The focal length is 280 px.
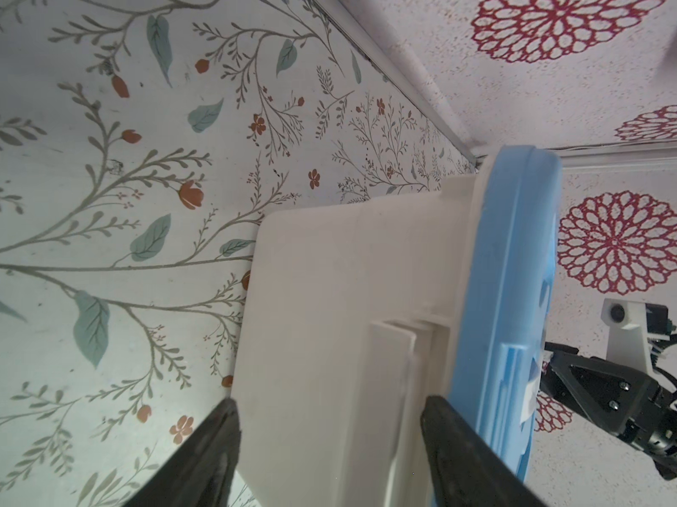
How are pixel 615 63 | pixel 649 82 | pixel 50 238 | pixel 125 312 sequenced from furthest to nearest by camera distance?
pixel 649 82, pixel 615 63, pixel 125 312, pixel 50 238

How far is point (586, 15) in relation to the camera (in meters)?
0.305

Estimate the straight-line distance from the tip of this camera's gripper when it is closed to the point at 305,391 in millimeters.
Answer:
69

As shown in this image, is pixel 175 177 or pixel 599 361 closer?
pixel 175 177

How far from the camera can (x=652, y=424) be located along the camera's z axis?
279 mm

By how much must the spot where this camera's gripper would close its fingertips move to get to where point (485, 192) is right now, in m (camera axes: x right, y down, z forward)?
(0.053, -0.070, 0.004)

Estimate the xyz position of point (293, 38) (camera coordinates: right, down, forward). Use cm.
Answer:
(-3.7, -16.8, 23.4)

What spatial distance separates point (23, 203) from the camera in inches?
4.92

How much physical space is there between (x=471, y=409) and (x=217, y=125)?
204mm

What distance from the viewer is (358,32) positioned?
0.319 meters

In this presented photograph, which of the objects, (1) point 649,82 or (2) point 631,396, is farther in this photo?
(1) point 649,82

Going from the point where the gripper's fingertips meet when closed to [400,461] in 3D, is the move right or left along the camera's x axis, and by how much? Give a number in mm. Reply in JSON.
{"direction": "right", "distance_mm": 23}

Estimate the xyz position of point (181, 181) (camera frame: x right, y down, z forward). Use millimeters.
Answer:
(-98, -42, 176)

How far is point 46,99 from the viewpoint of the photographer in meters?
0.128

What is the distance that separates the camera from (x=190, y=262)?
0.184m

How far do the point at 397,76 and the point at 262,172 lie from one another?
281 mm

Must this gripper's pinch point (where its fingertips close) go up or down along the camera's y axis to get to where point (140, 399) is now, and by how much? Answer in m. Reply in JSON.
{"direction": "down", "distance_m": 0.032}

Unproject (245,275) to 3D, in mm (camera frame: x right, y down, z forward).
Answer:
(-71, 16, 216)

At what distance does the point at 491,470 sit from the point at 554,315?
2.624 ft

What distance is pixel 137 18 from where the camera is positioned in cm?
15.3

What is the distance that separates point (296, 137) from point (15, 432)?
0.780 ft

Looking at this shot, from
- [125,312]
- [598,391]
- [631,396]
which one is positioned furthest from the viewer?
[598,391]

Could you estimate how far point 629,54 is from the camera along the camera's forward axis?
353 mm

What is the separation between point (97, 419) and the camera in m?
0.155

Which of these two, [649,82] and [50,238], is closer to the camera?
[50,238]

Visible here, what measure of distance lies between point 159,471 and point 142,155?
0.502 feet

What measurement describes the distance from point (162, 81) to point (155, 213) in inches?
2.85
